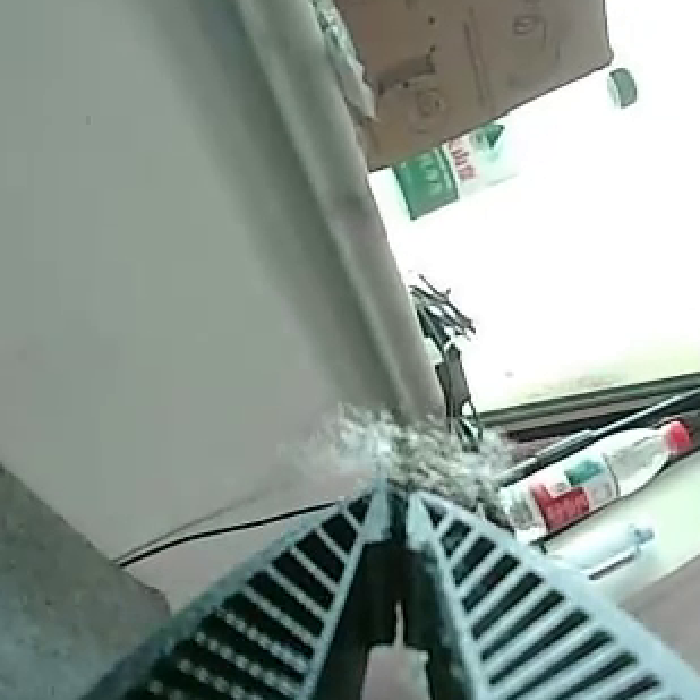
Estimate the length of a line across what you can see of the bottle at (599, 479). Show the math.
Actual span: about 5.5 cm
Endpoints: (584, 450), (610, 500)
Apparent span = sqrt((610 - 584)^2 + (500 - 450)^2) = 56 px
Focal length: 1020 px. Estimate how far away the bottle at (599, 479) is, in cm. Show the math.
Distance = focal length * actual span / apparent span = 1020 * 5.5 / 56 = 100.2 cm
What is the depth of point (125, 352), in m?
0.57
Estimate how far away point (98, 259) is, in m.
0.52
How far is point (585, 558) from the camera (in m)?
1.02
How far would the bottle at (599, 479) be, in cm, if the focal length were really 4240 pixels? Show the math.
Distance = focal length * actual span / apparent span = 4240 * 5.5 / 56 = 416.4 cm
